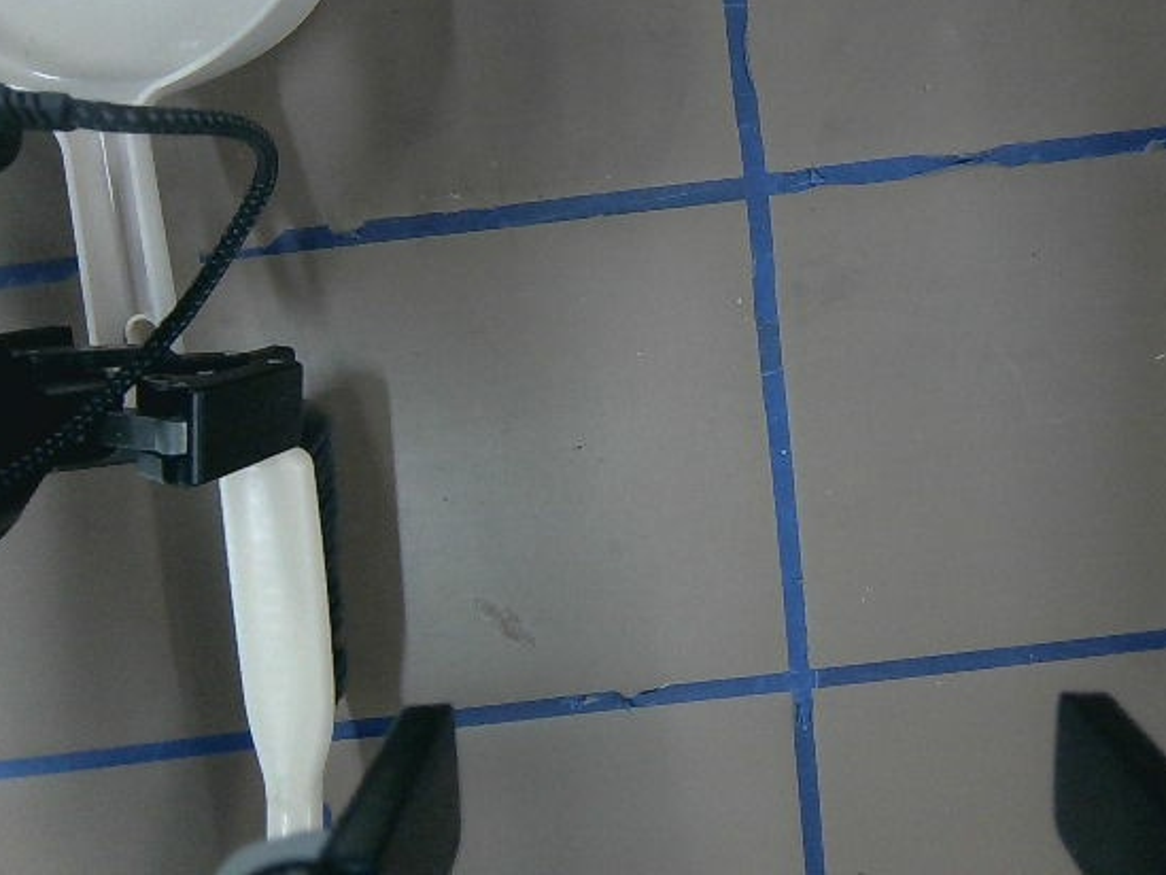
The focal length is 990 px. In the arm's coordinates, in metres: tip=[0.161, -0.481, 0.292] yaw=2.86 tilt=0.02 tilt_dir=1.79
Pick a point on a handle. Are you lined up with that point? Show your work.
Handle: at (272, 525)
Spot straight below the gripper: (697, 408)
Error right in the picture ≈ -0.175 m
Error up in the picture ≈ -0.034 m
Picture right, in the arm's axes = (cos(yaw), sin(yaw)) = (cos(2.86), sin(2.86)) = (-0.961, 0.278)
Picture up, in the arm's axes = (-sin(yaw), cos(yaw)) = (-0.278, -0.961)
Move = error right * picture right + error up * picture up = -0.175 * (-0.961, 0.278) + (-0.034) * (-0.278, -0.961) = (0.178, -0.016) m
New position = tip + move = (0.161, -0.481) + (0.178, -0.016) = (0.339, -0.497) m
Distance to move = sqrt(0.178^2 + (-0.016)^2) = 0.179 m
Lined up (within 0.02 m)? 0.179 >= 0.02, so no
